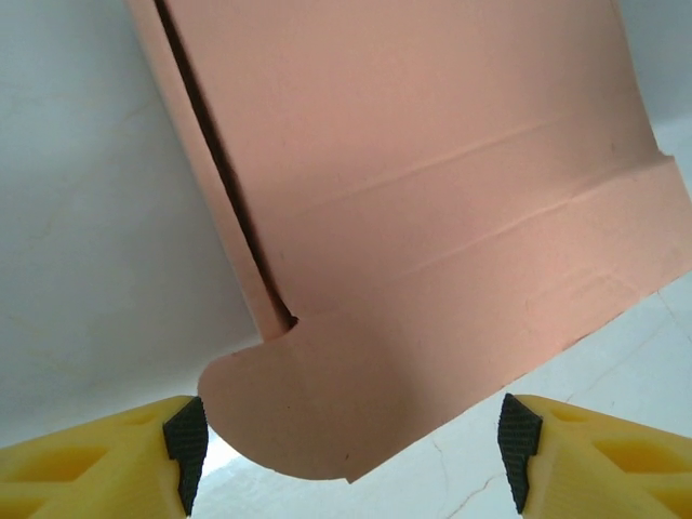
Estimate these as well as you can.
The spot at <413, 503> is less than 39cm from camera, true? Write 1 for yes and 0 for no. 1
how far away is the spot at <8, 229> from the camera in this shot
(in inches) 4.7in
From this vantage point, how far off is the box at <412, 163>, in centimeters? 11.5cm
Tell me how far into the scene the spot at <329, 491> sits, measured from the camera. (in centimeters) 15.6cm
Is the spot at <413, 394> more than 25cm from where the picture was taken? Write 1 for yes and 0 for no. 0
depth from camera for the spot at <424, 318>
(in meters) 0.111m
